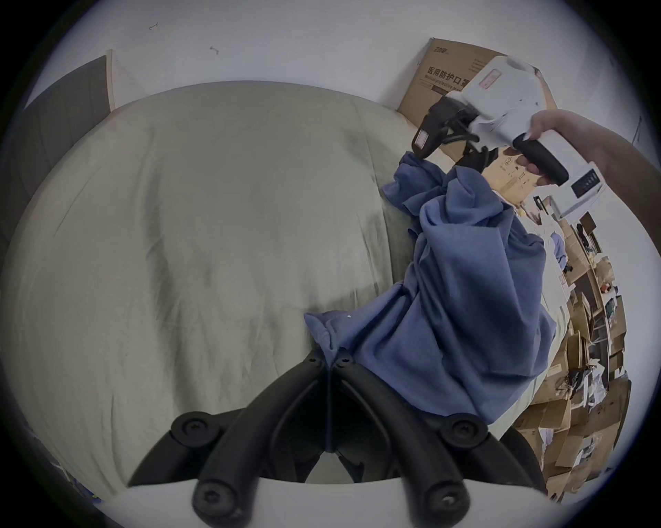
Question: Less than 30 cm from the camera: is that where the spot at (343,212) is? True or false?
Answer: True

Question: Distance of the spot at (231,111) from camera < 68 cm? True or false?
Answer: True

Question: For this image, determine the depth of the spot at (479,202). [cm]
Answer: The distance between the camera and the spot at (479,202) comes out to 14.8 cm.

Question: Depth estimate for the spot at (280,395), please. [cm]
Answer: Relative to the camera, the spot at (280,395) sits at a depth of 6.2 cm.

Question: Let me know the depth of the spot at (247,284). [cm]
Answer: The distance between the lens and the spot at (247,284) is 13.5 cm.

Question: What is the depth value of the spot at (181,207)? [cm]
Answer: The spot at (181,207) has a depth from the camera of 15.2 cm.

